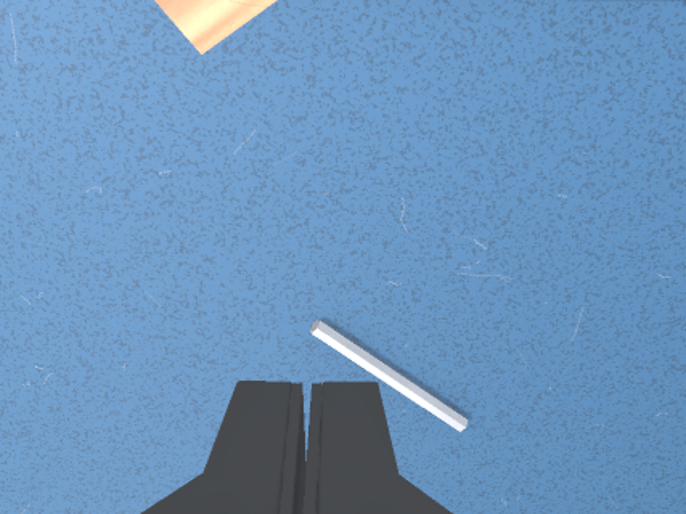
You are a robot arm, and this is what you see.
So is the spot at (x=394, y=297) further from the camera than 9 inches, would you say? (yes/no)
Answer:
Yes.
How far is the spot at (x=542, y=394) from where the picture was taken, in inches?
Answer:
12.4
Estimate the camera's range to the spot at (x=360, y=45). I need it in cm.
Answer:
23.7
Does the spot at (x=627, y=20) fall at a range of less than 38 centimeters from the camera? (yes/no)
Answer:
Yes.
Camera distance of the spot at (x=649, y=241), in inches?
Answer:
10.8
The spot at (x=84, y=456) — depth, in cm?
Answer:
34.0
